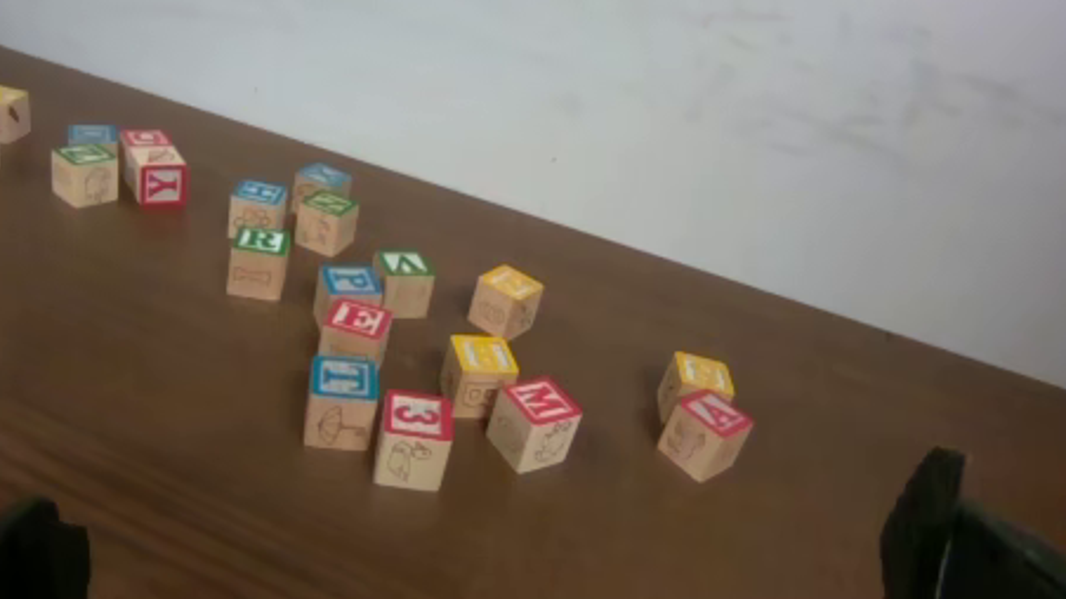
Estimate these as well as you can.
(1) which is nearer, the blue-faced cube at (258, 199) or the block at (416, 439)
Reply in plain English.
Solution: The block, I think.
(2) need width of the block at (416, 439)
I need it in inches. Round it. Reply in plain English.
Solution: Somewhere near 1 inch.
